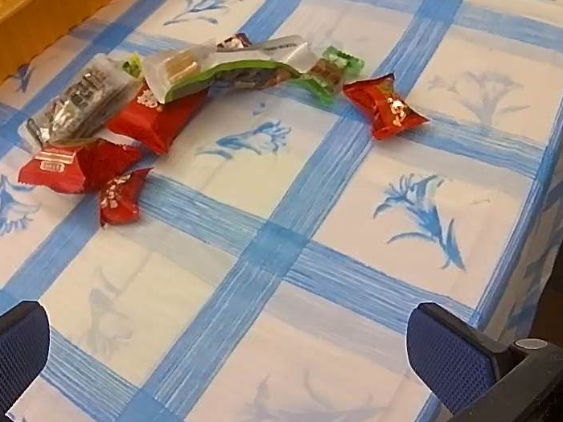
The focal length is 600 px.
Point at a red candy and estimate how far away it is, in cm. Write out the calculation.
Position in the image: (375, 97)
Opposite edges: (367, 79), (402, 131)
Size in pixels = √((402 − 367)² + (131 − 79)²) = 63 px
Real size ≈ 3.7 cm
Depth = focal length × real size ÷ size in pixels = 600 × 3.7 ÷ 63 = 35.2 cm
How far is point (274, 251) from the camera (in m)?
0.310
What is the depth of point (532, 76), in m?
0.341
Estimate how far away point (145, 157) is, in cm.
37.9
